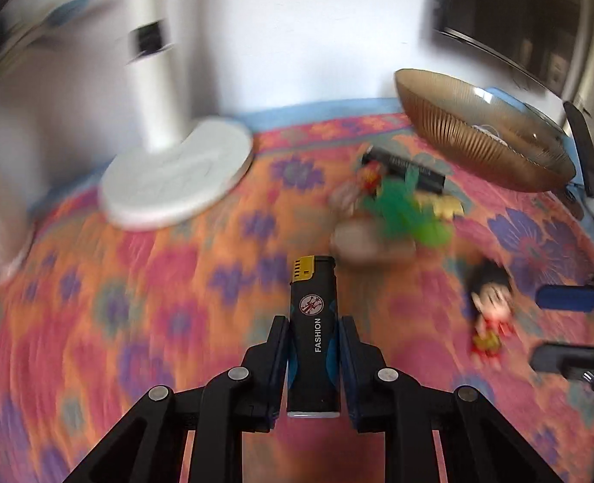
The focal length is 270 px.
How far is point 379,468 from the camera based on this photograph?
0.09 meters

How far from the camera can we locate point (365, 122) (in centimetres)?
29.8

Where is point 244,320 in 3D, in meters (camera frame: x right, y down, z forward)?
(-0.030, 0.043, 0.140)

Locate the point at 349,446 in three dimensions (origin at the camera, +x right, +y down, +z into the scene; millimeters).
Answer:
(24, 97, 96)

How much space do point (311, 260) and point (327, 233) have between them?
0.05 m

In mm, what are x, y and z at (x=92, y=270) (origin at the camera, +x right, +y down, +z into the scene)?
(-156, 19, 156)

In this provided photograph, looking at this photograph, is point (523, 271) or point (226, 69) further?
point (226, 69)

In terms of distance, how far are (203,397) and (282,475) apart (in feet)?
0.23

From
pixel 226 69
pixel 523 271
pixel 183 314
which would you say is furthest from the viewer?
pixel 226 69

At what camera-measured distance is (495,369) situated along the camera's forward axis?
0.12 metres

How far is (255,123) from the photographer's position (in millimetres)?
293

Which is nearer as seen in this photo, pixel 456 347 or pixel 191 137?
pixel 456 347

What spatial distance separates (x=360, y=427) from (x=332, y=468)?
60mm

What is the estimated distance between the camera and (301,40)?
0.942 feet

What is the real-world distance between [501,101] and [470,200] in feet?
0.87

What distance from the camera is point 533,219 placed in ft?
0.68

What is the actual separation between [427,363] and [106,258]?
0.23m

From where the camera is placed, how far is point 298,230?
18.4cm

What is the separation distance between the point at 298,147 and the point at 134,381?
0.791 ft

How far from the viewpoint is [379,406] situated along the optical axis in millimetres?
62

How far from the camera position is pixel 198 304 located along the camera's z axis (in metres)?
0.14

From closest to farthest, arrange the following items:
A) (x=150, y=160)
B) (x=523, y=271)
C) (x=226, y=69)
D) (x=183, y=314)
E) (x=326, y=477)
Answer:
(x=326, y=477), (x=183, y=314), (x=523, y=271), (x=150, y=160), (x=226, y=69)

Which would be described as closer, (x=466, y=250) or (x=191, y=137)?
(x=466, y=250)
